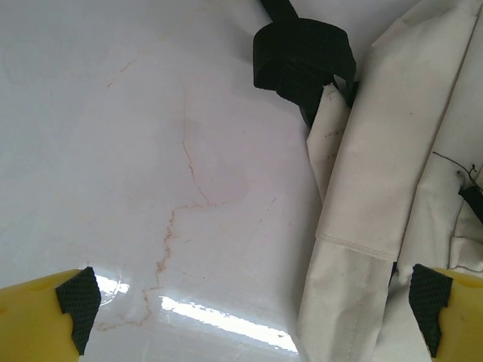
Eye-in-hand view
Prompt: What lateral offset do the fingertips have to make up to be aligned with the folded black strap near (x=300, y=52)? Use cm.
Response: Measured sideways from the fingers, the position of the folded black strap near (x=300, y=52) is 2.6 cm right.

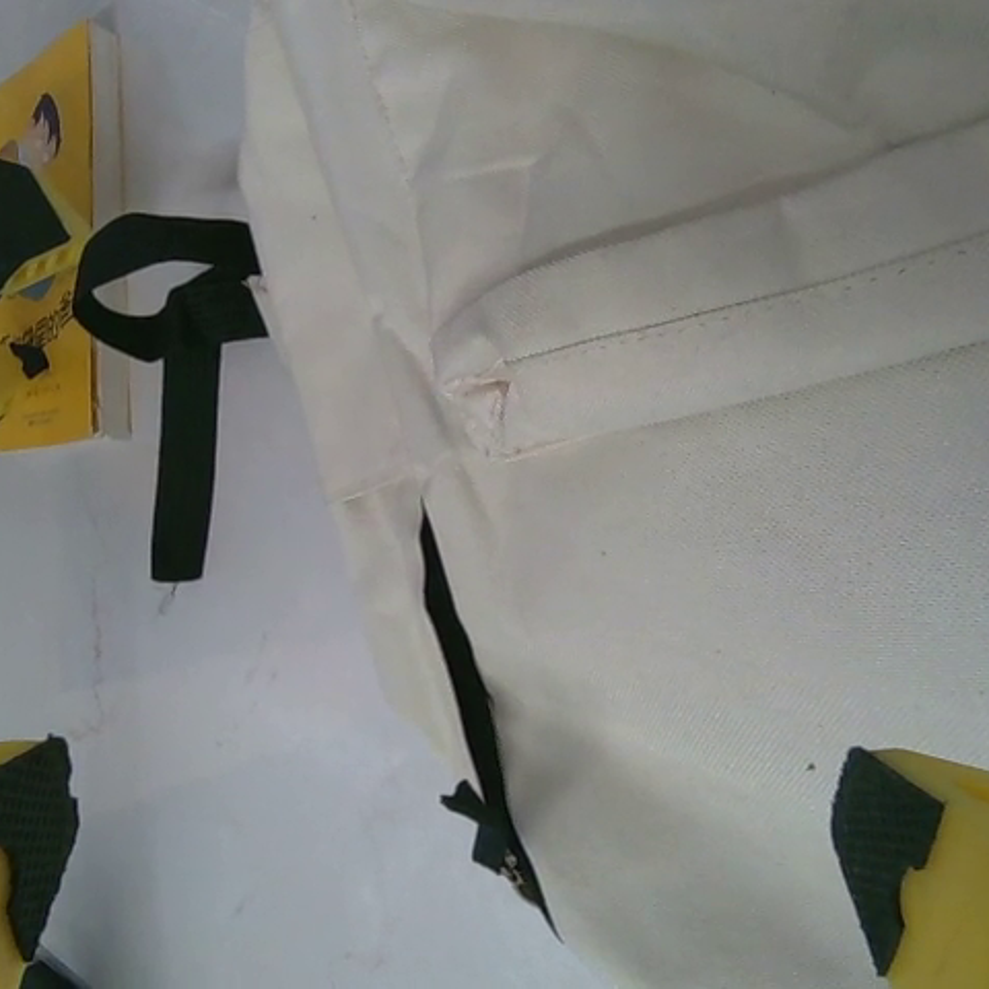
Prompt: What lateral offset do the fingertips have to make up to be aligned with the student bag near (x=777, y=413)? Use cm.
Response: Measured sideways from the fingers, the position of the student bag near (x=777, y=413) is 7.2 cm right.

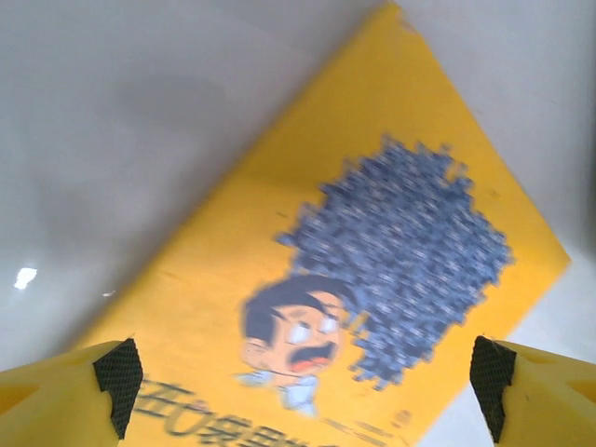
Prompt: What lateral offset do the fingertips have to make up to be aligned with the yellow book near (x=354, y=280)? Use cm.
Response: Measured sideways from the fingers, the position of the yellow book near (x=354, y=280) is 2.0 cm right.

